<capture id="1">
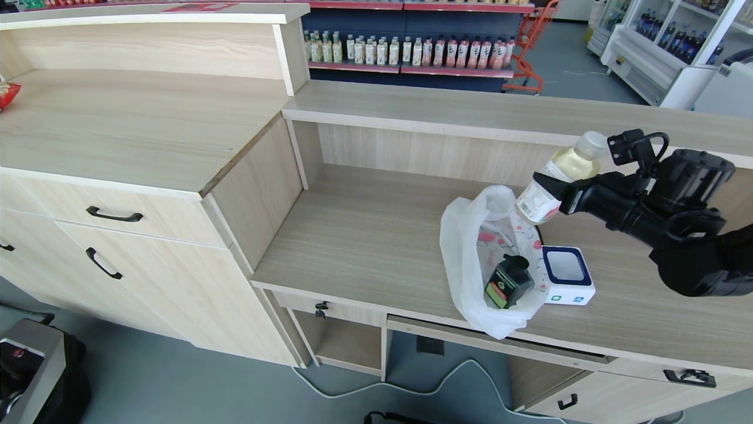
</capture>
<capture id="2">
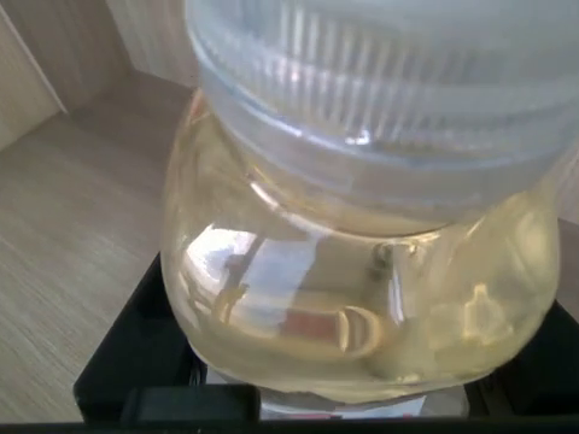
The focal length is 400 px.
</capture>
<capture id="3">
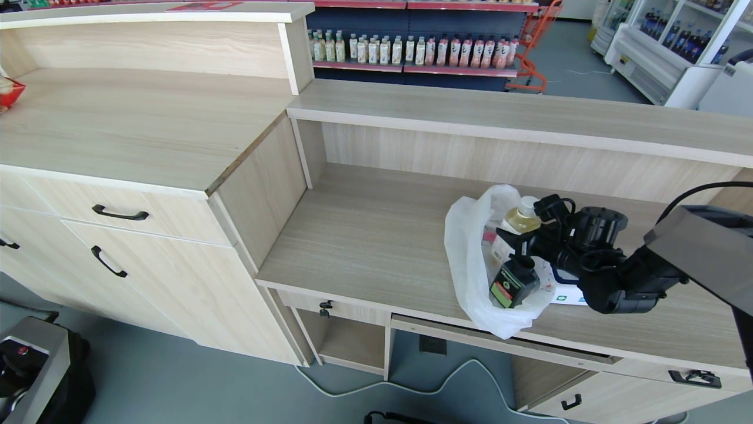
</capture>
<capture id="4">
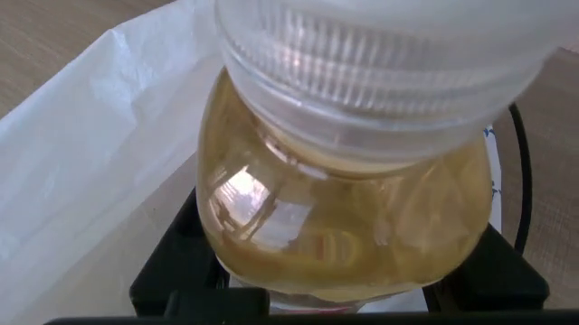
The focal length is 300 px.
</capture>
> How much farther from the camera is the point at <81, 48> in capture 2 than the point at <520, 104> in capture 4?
13.4 in
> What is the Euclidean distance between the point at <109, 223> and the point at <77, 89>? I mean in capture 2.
11.1 in
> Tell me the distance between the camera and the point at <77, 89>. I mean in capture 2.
24.1 in
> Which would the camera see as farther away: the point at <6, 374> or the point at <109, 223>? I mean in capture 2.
the point at <109, 223>
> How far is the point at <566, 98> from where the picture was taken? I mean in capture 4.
10.1 in
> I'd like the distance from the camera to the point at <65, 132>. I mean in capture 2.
23.4 in
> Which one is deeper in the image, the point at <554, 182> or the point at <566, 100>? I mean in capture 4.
the point at <566, 100>
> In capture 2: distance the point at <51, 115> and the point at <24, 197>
6.8 in
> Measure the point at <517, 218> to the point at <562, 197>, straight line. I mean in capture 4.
1.7 in
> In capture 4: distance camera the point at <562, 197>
8.2 in
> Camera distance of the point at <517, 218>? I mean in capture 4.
7.8 in
